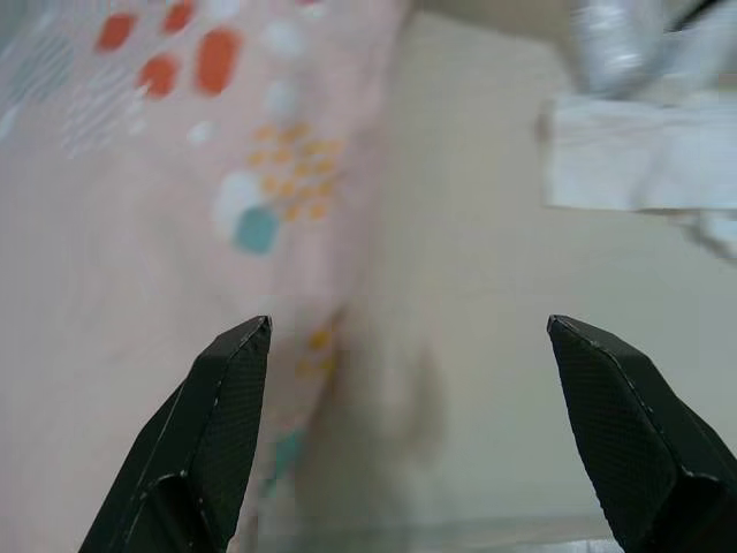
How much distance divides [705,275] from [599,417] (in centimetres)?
25.8

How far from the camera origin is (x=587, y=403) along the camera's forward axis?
93 mm

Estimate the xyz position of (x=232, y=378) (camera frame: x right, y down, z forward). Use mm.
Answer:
(-25, 20, 86)

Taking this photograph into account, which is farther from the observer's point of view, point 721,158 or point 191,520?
point 721,158

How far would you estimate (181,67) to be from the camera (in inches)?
10.04

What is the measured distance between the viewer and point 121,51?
0.860 ft

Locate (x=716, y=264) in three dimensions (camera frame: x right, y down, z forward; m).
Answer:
(0.216, -0.004, 0.286)

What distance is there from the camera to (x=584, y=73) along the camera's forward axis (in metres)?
0.334

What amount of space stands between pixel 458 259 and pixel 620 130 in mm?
143

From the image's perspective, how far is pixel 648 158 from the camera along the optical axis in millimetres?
311

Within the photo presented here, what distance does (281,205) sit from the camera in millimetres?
268

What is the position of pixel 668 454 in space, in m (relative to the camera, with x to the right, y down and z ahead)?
(0.044, 0.027, 0.068)

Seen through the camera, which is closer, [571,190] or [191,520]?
[191,520]

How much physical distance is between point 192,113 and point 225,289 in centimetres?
9.7

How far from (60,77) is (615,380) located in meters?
0.314

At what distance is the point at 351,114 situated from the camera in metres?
0.316

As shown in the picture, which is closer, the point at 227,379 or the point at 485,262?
the point at 227,379

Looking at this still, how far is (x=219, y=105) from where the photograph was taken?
0.254 metres

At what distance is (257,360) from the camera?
104mm

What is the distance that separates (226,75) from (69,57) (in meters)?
0.096
